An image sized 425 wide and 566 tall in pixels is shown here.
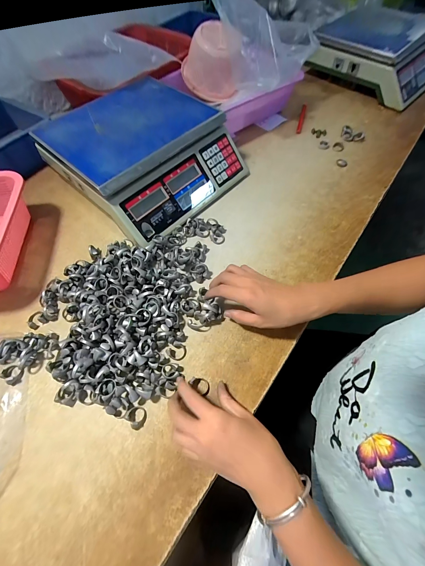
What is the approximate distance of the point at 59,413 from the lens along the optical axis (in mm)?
321

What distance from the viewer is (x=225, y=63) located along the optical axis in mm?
558

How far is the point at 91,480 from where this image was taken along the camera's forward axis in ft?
0.946

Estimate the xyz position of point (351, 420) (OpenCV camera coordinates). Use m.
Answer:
(0.136, 0.135, 0.251)

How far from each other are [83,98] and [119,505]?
0.721 metres

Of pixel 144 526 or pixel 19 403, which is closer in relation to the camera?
pixel 144 526

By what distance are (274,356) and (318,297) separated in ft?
0.334

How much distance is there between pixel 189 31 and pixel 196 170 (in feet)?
2.925

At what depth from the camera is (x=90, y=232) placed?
1.546ft

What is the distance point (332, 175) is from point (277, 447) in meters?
0.522

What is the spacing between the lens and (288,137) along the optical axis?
2.041 ft

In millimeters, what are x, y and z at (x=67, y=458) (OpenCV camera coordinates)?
(-169, 205, 299)

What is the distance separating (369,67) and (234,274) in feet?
2.158

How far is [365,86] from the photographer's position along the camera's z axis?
2.208 feet

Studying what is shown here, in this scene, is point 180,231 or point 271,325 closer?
point 271,325

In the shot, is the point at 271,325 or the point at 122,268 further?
the point at 122,268

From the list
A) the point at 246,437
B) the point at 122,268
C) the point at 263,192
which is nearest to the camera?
the point at 246,437

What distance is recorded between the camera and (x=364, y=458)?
8.19 inches

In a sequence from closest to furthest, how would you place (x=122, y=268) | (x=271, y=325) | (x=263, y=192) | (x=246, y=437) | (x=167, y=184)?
1. (x=246, y=437)
2. (x=271, y=325)
3. (x=122, y=268)
4. (x=167, y=184)
5. (x=263, y=192)

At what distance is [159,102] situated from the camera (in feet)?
1.618

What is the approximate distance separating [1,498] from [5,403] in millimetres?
101

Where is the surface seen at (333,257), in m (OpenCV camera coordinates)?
(0.206, -0.043, 0.436)

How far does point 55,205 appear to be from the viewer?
0.509m
